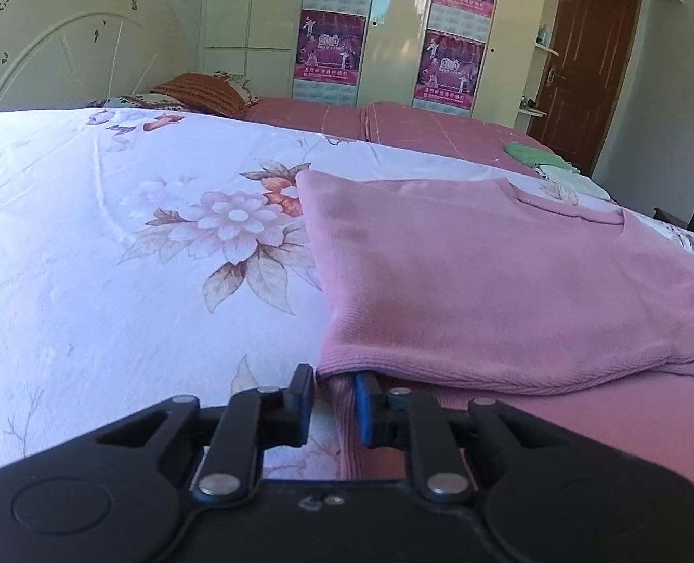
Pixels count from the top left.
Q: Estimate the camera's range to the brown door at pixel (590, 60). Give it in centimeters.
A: The camera is 227.4 cm from the brown door at pixel (590, 60).
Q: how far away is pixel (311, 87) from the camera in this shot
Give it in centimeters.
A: The depth is 211.5 cm.
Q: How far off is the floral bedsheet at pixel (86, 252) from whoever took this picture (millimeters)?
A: 194 mm.
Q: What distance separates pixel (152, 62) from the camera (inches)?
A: Close to 51.3 in.
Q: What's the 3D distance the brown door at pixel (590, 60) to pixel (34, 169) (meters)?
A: Best guess: 3.445 m.
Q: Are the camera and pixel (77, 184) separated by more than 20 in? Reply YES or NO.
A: NO
